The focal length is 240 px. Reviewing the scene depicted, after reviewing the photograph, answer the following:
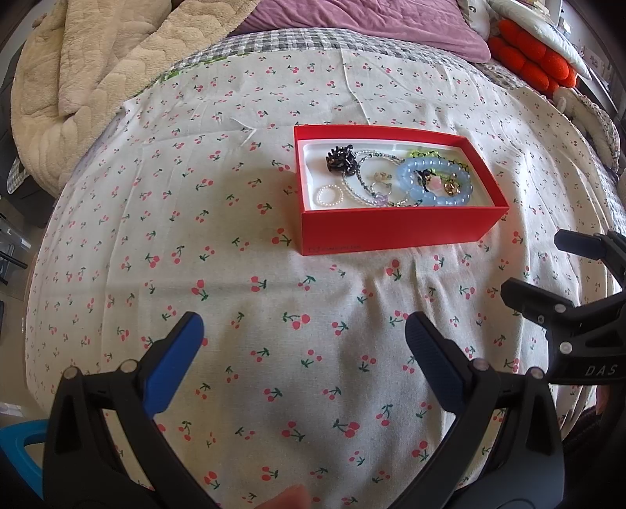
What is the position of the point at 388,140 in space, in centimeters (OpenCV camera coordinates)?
(7.8, -9.7, 19.4)

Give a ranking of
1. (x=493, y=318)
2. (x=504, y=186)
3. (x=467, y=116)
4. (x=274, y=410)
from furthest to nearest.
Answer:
(x=467, y=116) > (x=504, y=186) > (x=493, y=318) > (x=274, y=410)

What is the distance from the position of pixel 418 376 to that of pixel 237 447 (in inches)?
5.42

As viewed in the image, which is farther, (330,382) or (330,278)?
(330,278)

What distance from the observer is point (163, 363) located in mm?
67

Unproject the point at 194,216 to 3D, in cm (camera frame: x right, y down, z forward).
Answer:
(-9.9, -2.8, 20.3)

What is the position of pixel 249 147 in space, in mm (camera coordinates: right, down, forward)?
(-56, -105, 236)

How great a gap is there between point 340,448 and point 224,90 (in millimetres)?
443

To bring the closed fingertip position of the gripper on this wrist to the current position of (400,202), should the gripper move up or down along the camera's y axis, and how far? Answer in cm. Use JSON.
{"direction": "up", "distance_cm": 6.8}

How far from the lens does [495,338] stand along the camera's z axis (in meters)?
0.15

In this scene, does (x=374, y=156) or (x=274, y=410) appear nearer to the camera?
(x=274, y=410)

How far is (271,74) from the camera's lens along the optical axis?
30.2 centimetres

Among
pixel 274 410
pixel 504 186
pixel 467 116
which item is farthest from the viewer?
pixel 467 116

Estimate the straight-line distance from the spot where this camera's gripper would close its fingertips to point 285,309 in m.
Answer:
0.04

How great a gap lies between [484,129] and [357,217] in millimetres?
338

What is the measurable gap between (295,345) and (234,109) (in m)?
0.27

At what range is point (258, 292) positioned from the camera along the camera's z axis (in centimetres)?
17.2

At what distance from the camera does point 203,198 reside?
0.21 m

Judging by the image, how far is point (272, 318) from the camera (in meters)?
0.16

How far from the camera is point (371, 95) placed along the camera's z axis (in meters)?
0.30

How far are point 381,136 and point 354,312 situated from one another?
15.1 cm

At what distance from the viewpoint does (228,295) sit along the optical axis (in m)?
0.17

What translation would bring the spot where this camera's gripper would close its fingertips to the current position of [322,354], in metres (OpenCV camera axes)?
(0.014, 0.039, 0.023)

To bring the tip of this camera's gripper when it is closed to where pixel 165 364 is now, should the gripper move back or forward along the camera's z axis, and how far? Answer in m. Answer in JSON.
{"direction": "back", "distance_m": 0.063}

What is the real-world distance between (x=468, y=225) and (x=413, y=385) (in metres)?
0.13

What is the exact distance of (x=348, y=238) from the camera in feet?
0.56
